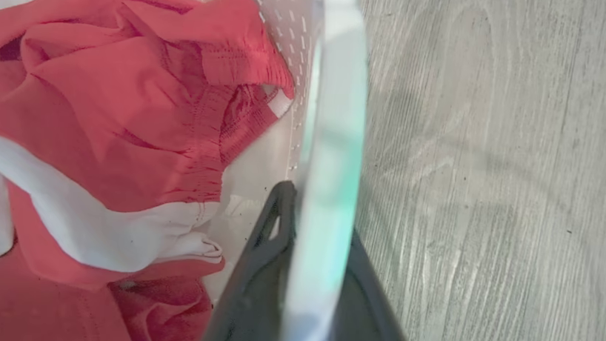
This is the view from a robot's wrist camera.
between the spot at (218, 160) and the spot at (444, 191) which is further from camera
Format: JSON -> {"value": "spot at (444, 191)"}
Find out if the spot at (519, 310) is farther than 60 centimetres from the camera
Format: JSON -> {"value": false}
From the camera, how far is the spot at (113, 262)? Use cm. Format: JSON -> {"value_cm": 15.6}
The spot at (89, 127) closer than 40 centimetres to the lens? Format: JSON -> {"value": true}
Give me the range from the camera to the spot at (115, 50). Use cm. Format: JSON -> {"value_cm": 17.1}
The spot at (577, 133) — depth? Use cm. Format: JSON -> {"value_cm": 23.2}
